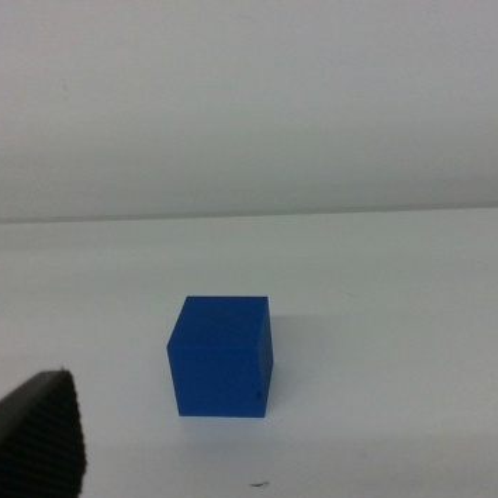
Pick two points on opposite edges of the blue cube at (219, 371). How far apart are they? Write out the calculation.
Physical size ≈ 6.8 cm
Opposite edges: (219, 415), (221, 297)
Size in pixels = √((221 - 219)² + (415 - 297)²) = 118 px
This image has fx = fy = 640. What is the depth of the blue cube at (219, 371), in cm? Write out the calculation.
Distance from the camera = focal length · physical size / size in pixels = 640 · 6.8 / 118 = 36.9 cm
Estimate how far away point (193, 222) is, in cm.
59.7
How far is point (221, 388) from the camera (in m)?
0.357
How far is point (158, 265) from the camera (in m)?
0.520
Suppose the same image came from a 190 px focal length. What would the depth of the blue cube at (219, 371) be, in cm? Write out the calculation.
Distance from the camera = focal length · physical size / size in pixels = 190 · 6.8 / 118 = 10.9 cm
